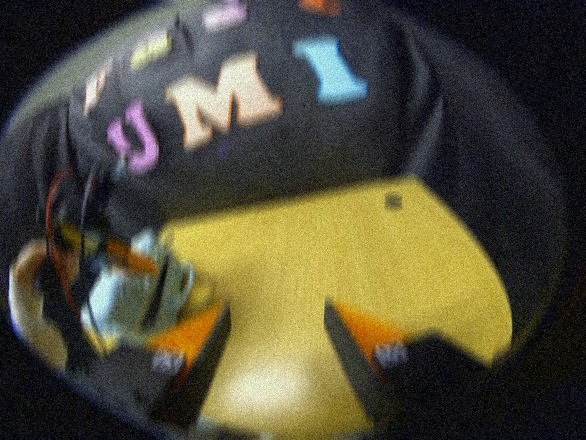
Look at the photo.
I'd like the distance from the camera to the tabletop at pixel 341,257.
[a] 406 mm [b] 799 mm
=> a
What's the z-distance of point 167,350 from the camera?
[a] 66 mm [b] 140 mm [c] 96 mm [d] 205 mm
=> a
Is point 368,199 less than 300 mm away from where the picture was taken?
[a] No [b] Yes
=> a
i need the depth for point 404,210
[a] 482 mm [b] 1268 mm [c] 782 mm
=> a
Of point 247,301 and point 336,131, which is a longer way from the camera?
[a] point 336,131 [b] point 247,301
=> a
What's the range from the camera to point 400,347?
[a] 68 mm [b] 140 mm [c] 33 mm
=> a
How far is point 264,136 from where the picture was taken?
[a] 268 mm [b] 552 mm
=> b
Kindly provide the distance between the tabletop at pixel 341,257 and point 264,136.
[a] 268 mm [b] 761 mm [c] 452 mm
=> c
